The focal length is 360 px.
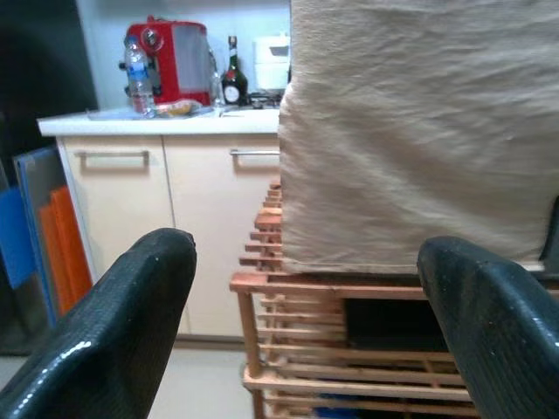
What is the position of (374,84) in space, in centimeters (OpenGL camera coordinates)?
(10.6, 14.6, -40.1)

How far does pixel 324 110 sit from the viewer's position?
0.423 meters

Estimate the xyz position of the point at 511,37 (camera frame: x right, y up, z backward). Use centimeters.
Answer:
(23.7, 18.0, -36.1)

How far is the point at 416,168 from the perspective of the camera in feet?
1.391

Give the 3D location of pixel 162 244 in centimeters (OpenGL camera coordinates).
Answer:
(-2.8, -0.8, -8.4)

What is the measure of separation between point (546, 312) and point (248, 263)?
0.493 metres

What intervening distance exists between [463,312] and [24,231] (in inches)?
46.06

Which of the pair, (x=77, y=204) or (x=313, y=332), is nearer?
(x=313, y=332)

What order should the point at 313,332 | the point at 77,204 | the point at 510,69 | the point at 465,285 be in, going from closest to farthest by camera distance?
1. the point at 465,285
2. the point at 510,69
3. the point at 313,332
4. the point at 77,204

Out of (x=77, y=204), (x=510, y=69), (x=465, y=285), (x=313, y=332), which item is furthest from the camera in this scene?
(x=77, y=204)

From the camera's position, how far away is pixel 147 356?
70 millimetres

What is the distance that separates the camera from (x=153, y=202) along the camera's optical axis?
1.020m

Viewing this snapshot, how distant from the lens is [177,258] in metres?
0.085

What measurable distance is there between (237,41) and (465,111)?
39.46 inches

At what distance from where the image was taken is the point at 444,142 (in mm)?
408

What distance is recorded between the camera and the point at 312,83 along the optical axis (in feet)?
1.363

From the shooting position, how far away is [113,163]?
989mm

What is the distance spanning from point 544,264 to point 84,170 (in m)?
1.071

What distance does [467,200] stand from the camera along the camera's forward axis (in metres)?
0.432

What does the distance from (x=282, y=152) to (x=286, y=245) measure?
0.131 metres

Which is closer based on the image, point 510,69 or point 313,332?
point 510,69

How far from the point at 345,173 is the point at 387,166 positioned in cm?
5.1
